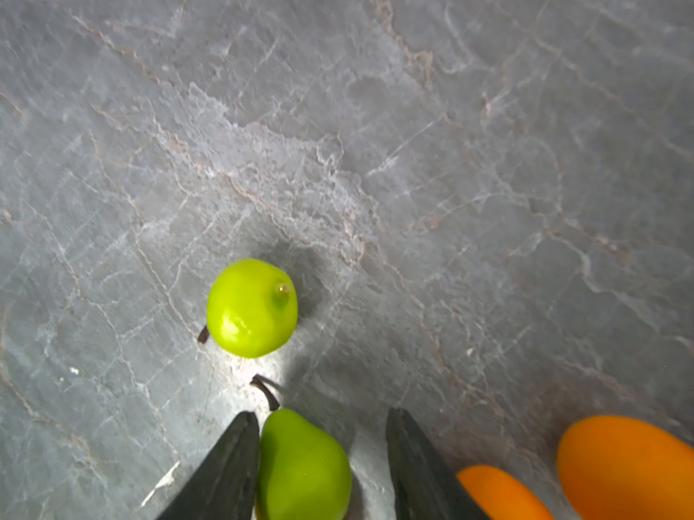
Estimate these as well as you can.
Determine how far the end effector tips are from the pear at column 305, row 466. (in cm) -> 1.2 centimetres.
